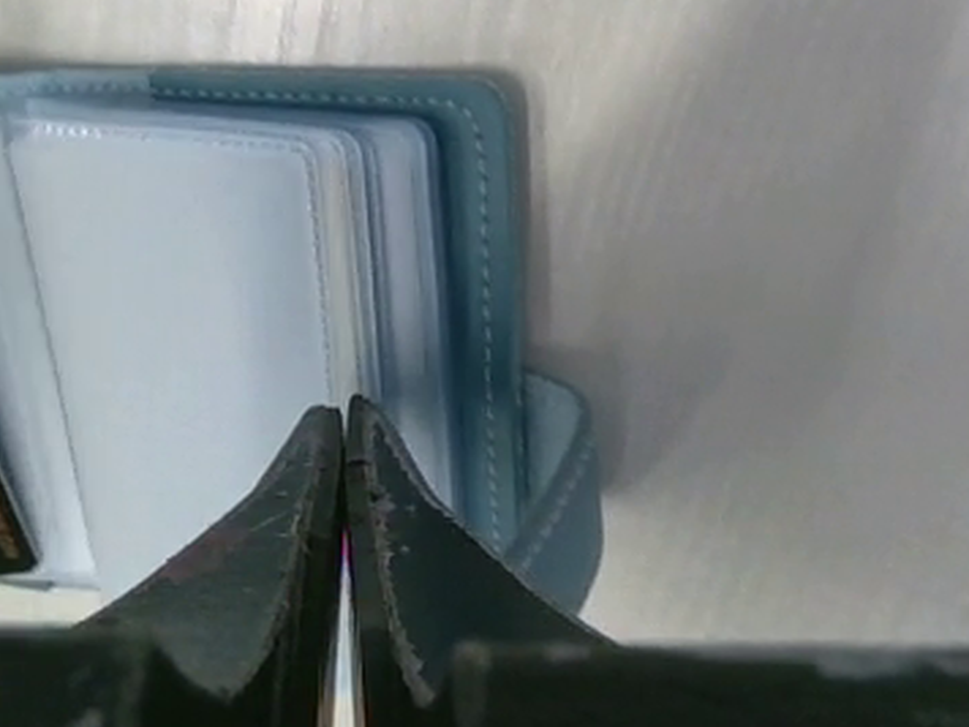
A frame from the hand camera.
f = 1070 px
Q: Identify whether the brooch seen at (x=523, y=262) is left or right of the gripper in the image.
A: I don't see any brooch in this image.
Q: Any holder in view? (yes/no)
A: Yes
